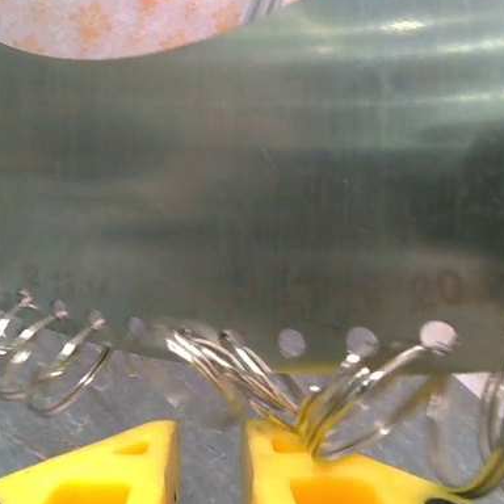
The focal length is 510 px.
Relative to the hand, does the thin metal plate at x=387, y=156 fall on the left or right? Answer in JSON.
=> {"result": "right"}
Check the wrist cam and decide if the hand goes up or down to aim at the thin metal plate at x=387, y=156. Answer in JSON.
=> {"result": "up"}
